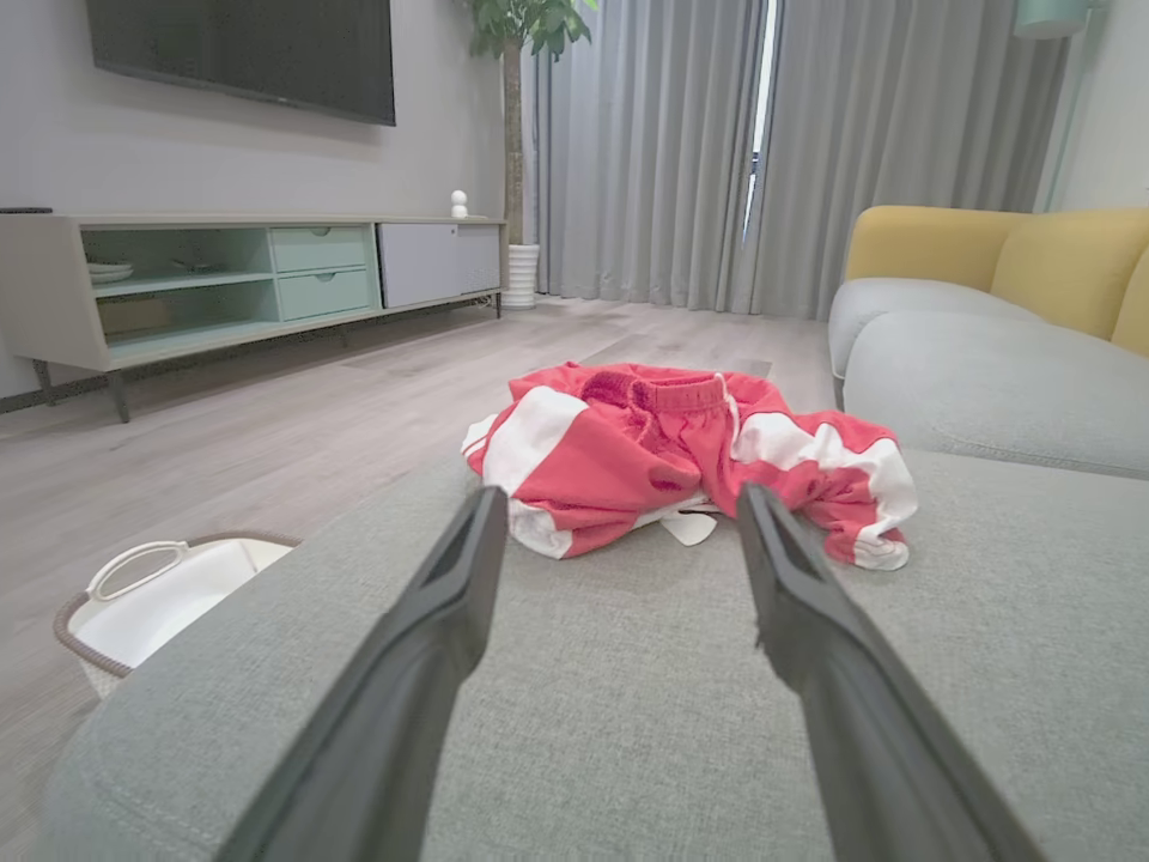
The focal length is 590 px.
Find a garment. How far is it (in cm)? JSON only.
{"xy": [621, 444], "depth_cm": 30.8}
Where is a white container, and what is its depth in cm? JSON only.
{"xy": [169, 578], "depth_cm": 68.6}
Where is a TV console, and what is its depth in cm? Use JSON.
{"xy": [249, 277], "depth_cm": 173.7}
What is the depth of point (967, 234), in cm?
247.2
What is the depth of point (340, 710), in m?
0.064
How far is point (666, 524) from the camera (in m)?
0.347
